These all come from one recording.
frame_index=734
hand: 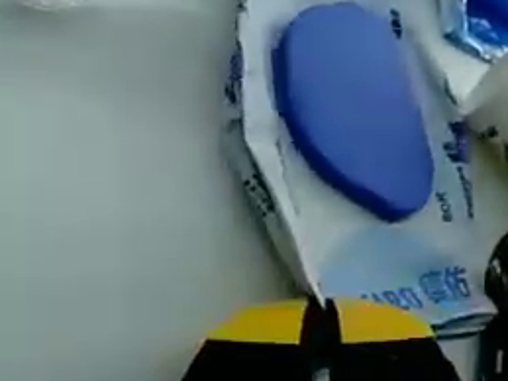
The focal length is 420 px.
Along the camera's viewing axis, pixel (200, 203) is 5.5 in out.
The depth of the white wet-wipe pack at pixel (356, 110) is 6.5 in.
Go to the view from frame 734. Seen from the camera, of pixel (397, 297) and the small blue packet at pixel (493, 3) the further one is the small blue packet at pixel (493, 3).
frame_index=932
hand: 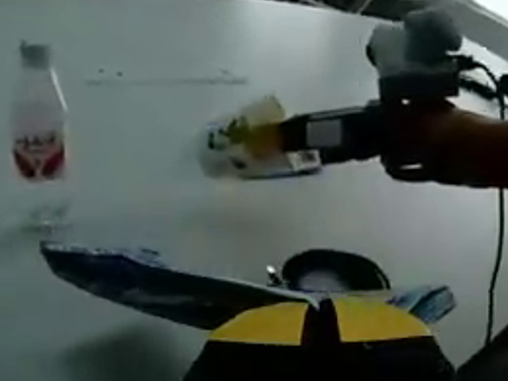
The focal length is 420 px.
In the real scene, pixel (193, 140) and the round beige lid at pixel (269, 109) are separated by 7.7 in, point to point.
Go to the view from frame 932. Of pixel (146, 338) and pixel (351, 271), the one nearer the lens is pixel (146, 338).
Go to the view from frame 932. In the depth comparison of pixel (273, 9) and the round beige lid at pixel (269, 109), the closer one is the round beige lid at pixel (269, 109).
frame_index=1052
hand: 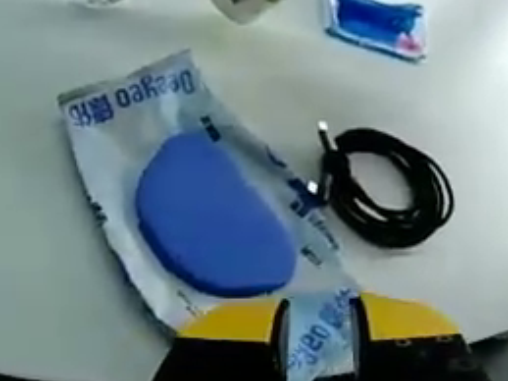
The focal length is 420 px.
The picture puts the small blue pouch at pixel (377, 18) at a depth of 16.7 in.
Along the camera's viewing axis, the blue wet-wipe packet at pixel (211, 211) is 9.3 in out.
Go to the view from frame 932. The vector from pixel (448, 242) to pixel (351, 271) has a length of 6.6 in.
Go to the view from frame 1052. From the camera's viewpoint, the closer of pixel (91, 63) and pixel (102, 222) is pixel (102, 222).
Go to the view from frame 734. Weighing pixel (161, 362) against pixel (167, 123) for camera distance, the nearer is pixel (161, 362).
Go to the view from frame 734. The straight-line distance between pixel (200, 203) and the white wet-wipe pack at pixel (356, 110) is 2.9 in.
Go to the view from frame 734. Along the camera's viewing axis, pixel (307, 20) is 6.7 in out.
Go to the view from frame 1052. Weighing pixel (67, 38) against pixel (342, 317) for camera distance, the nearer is pixel (342, 317).
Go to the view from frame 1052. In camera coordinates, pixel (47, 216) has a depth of 8.3 in.
